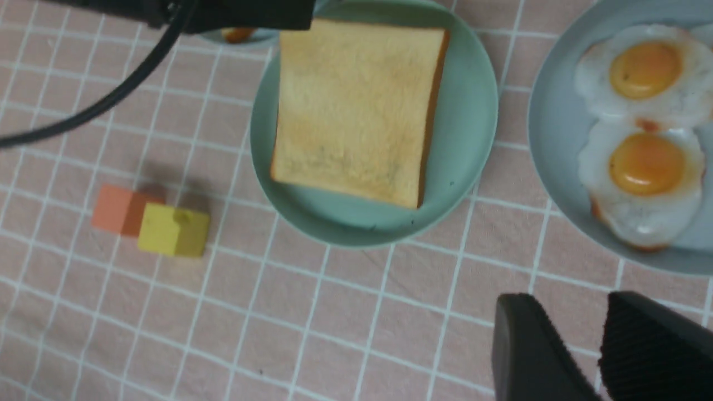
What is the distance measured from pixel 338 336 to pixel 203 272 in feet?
0.418

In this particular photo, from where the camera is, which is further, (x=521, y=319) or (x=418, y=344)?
(x=418, y=344)

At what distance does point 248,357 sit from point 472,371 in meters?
0.167

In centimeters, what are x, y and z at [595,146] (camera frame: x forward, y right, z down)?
(32.0, 14.3, -4.0)

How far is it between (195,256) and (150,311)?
0.065 metres

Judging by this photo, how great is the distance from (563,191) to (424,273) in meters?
0.105

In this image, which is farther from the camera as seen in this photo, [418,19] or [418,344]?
[418,19]

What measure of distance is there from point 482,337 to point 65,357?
357 millimetres

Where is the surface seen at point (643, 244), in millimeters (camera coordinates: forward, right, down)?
(299, 163, 21)

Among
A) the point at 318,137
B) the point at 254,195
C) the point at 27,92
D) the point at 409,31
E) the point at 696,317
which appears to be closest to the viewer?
the point at 696,317

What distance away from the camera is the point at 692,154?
0.985ft

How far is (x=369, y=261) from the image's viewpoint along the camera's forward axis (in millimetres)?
362

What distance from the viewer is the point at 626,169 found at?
0.309m

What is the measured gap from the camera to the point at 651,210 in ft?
0.989

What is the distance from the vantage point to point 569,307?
0.314 m

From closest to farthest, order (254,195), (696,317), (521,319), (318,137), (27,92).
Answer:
1. (521,319)
2. (696,317)
3. (318,137)
4. (254,195)
5. (27,92)

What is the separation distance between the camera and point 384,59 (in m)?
0.338

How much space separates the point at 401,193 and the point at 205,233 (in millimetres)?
170

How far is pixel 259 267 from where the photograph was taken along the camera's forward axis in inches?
15.40

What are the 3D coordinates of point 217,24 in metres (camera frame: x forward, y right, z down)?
(0.296, -0.087, -0.108)

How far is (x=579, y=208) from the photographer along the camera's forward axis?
0.315 metres

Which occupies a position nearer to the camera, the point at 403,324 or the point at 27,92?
the point at 403,324

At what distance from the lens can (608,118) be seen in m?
0.317
